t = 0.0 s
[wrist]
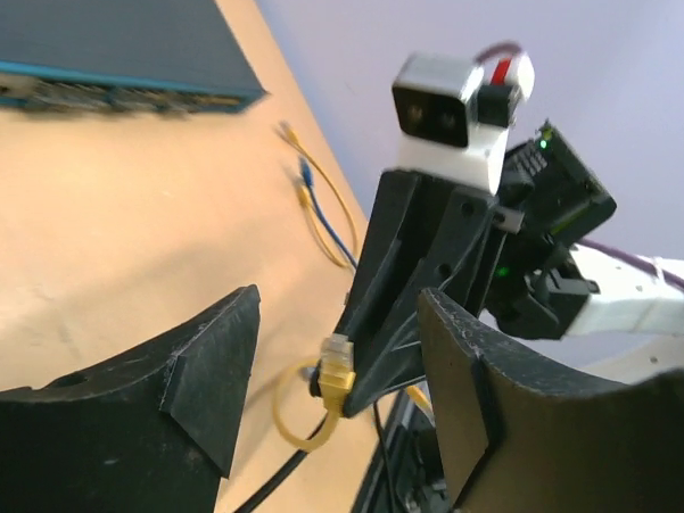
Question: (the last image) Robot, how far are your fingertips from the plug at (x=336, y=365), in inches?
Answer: 2.1 inches

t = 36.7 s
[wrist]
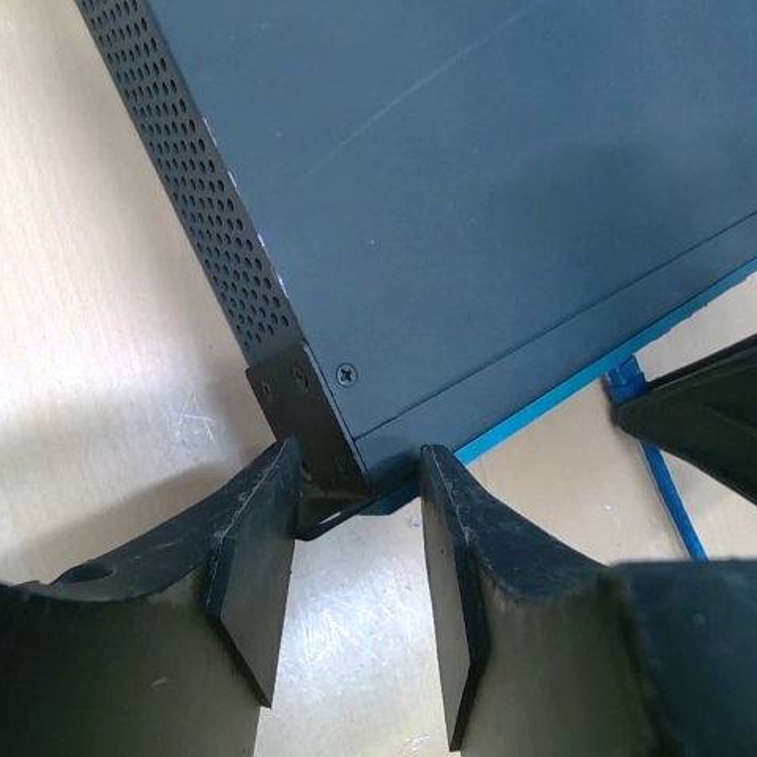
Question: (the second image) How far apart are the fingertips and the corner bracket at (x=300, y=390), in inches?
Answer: 0.9 inches

